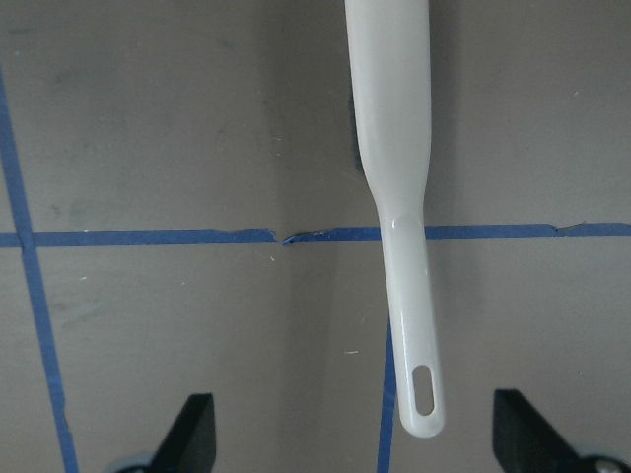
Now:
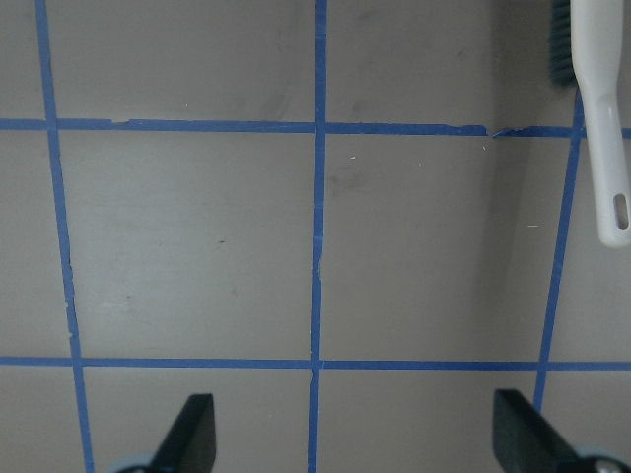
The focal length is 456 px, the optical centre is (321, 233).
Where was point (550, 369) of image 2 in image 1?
out of view
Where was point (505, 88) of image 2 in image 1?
[293, 178]
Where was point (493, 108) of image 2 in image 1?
[279, 206]
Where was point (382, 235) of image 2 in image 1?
[144, 373]
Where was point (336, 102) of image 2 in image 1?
[43, 204]
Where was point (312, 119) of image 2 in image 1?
[10, 229]
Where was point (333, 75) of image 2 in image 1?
[31, 166]
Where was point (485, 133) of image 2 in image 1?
[272, 239]
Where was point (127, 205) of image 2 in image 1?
out of view
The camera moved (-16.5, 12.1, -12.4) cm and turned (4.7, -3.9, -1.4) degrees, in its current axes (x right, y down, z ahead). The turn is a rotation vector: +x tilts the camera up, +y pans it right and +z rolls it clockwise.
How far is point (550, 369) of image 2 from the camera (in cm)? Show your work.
Match in image 1: out of view, so can't triangulate
Estimated depth ≈ 48.0 cm
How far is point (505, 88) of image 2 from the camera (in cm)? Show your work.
Match in image 1: (293, 178)
Lens distortion: small
Without the rotation = (293, 178) rotated by (-4.7, 3.9, 1.4) degrees = (325, 215)
Shift in x = 325 − 505 = -180 px
Pixels from centre = 325 − 321 = 4 px
Depth = (focal length × move right − pixels from centre × move ahead) ÷ shift = (456 × (-16.5) − 4 × (-12.4)) ÷ (-180) = (-7524 − (-49.6)) ÷ (-180) = -7474.4 ÷ (-180) = 41.5 cm
